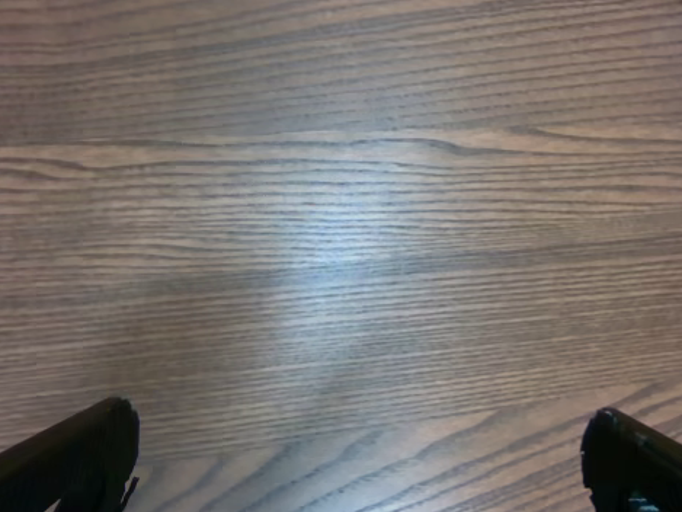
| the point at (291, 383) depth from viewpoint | 25 centimetres |
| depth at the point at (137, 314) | 24 centimetres |
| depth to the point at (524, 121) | 28 centimetres |
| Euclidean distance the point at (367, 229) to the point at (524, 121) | 12 centimetres |
